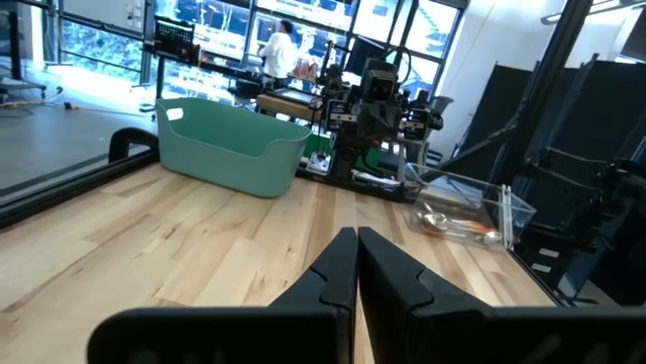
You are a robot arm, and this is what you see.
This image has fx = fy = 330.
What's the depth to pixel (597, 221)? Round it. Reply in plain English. Looking through the camera, pixel (597, 221) is about 0.8 m away.
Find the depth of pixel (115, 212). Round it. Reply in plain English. Relative to the camera, pixel (115, 212) sits at a depth of 0.4 m.
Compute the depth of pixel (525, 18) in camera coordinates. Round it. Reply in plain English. From where the picture was taken, pixel (525, 18) is about 4.1 m away.
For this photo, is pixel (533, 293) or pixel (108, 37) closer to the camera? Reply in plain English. Weighing pixel (533, 293) against pixel (108, 37) for camera distance, the nearer is pixel (533, 293).
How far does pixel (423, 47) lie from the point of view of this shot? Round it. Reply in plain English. In this image, the depth of pixel (423, 47) is roughly 4.4 m.
